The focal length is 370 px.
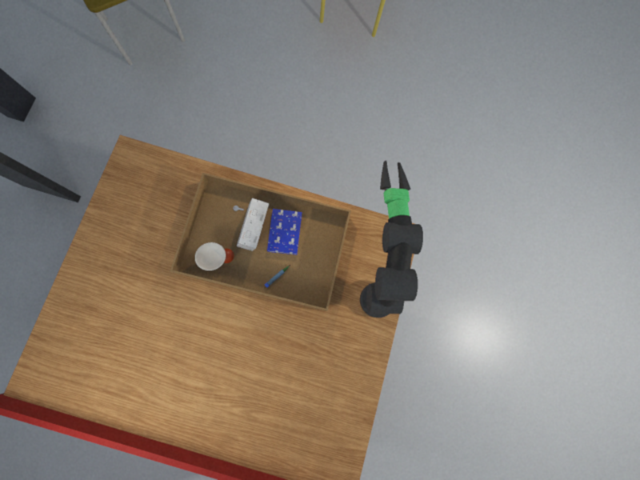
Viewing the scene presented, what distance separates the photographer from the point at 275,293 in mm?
1437

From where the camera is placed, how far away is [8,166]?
1.690m

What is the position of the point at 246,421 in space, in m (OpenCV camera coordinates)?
(-0.270, 0.660, 1.343)

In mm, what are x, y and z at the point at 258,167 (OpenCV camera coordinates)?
(-391, -463, 2357)

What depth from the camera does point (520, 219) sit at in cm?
240.1

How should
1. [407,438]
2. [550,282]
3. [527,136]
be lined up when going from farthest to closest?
[527,136] > [550,282] > [407,438]

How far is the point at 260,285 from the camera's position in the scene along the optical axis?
1440 millimetres

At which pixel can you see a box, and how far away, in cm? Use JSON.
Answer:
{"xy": [253, 225], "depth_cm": 137.8}

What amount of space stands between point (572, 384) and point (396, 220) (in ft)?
6.055

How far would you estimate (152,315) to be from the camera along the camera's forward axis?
4.575 ft

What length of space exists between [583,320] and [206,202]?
7.678ft

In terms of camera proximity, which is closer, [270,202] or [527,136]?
[270,202]

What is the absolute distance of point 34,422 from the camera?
1.207 m

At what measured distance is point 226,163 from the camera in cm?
234.8

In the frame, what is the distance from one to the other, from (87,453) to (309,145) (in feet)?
7.095

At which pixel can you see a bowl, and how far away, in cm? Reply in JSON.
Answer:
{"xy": [210, 256], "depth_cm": 139.8}

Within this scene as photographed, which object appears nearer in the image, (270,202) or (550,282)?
(270,202)

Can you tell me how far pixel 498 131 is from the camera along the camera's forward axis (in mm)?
2518

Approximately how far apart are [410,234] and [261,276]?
599mm

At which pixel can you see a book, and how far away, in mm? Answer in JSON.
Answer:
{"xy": [284, 232], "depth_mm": 1462}
